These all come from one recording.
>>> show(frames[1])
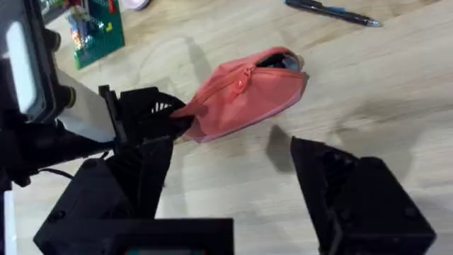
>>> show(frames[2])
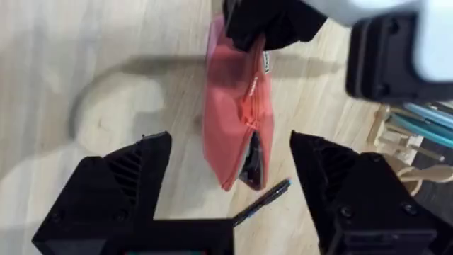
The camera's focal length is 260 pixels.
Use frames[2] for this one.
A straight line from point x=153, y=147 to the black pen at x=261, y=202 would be 30 cm long.
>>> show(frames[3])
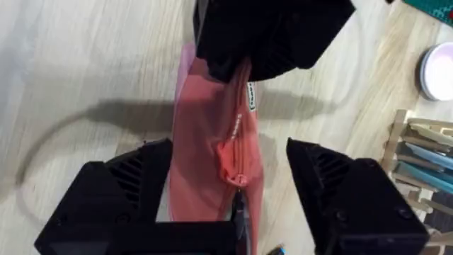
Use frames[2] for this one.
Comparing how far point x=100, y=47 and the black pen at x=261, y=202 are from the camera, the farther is the black pen at x=261, y=202.
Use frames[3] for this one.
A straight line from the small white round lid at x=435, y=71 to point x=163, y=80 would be 36 cm long.
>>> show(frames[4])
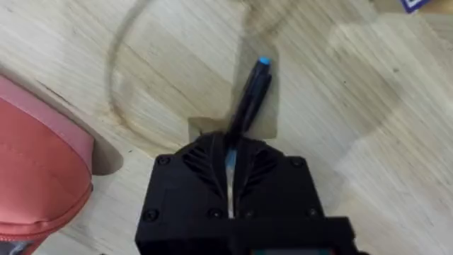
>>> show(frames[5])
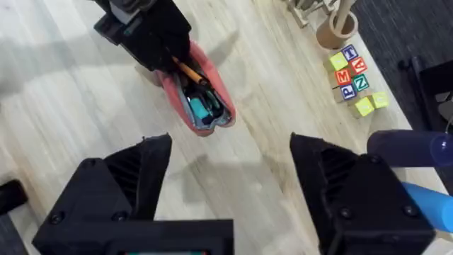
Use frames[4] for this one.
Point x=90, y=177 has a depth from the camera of 19 cm.
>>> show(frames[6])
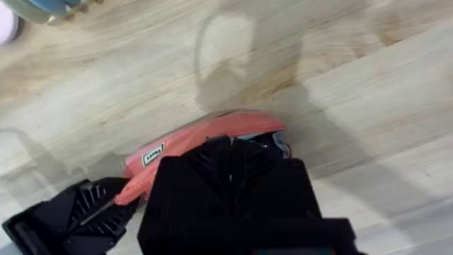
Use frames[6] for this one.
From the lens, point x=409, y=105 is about 32 cm away.
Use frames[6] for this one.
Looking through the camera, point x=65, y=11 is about 32 cm away.
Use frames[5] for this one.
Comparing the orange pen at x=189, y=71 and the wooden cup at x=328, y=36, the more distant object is the wooden cup.
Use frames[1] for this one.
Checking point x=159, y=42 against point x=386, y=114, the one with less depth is point x=386, y=114.
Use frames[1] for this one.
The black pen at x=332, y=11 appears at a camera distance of 38 cm.
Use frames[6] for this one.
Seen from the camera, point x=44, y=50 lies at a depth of 36 cm.
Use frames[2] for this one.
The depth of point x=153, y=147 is 16 cm.
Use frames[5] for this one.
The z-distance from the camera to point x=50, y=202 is 47 cm.
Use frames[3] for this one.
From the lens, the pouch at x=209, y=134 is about 22 cm away.
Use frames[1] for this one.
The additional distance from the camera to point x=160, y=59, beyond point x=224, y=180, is 7 cm.
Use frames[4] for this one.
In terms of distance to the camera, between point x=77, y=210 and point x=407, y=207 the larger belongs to point x=407, y=207.
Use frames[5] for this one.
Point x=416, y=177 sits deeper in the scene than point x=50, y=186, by 8 cm.
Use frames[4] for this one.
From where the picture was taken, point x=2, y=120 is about 16 cm away.
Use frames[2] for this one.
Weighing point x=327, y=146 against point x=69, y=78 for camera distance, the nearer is point x=327, y=146.
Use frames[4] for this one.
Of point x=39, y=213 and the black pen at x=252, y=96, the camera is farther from the black pen at x=252, y=96.
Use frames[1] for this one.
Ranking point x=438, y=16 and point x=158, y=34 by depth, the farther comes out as point x=158, y=34.
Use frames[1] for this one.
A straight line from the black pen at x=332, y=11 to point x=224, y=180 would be 32 cm long.
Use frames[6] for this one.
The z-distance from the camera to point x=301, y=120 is 34 cm.
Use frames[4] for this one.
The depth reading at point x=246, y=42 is 17 cm.
